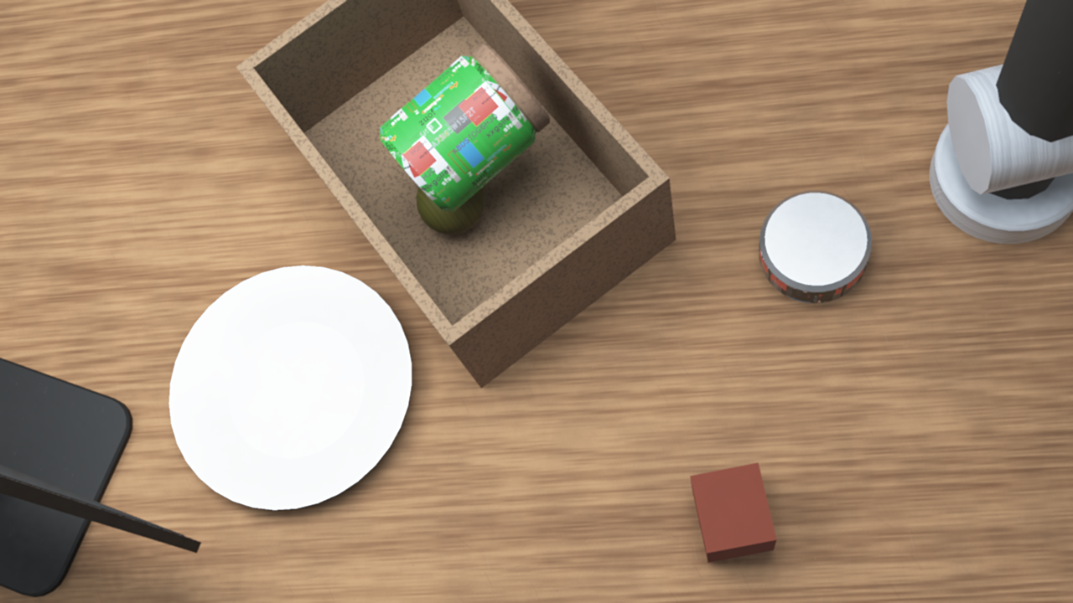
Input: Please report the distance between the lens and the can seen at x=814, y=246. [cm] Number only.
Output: 92.2
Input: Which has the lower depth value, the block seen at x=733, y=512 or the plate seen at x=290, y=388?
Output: block
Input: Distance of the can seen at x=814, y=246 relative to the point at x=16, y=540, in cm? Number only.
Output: 68.0
